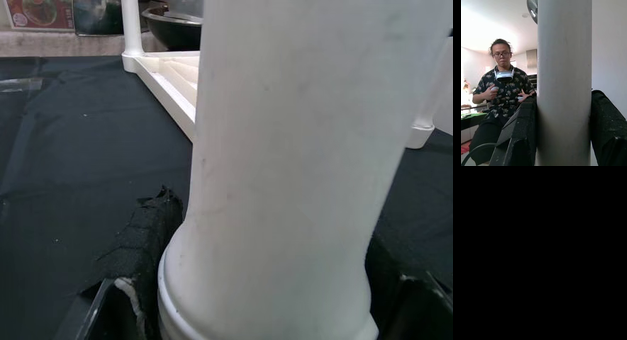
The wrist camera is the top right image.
A straight line from the spot at pixel (599, 151) to the seated person at (502, 100) would be 51 inches long.
In camera coordinates, the seated person at (502, 100) has a depth of 50 inches.
The z-distance from the camera to the spot at pixel (497, 109) is 50 inches.
Going straight from the spot at pixel (585, 142) to the spot at pixel (569, 98) covers 1 inch.
